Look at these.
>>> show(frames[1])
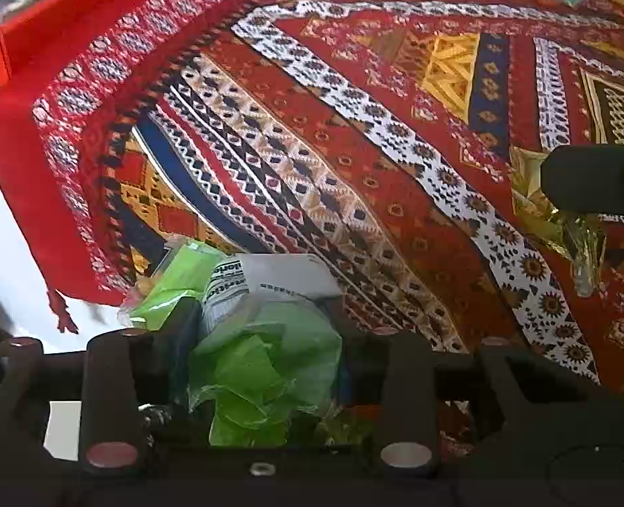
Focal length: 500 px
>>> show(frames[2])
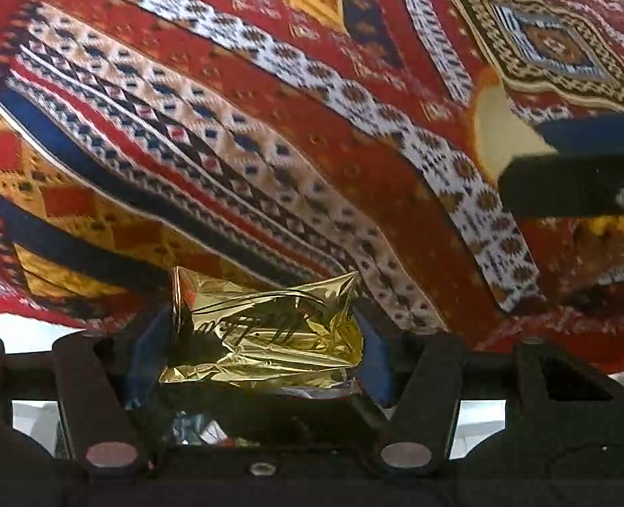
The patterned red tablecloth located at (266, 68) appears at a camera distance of 27 cm.
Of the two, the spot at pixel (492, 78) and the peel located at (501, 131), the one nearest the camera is the peel located at (501, 131).
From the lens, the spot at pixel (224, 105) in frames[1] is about 31 cm away.
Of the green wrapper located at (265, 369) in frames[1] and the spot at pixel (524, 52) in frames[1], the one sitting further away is the spot at pixel (524, 52) in frames[1].
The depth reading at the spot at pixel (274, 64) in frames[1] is 35 cm.
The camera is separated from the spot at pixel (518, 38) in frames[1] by 44 cm.
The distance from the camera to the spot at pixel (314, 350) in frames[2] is 14 cm.
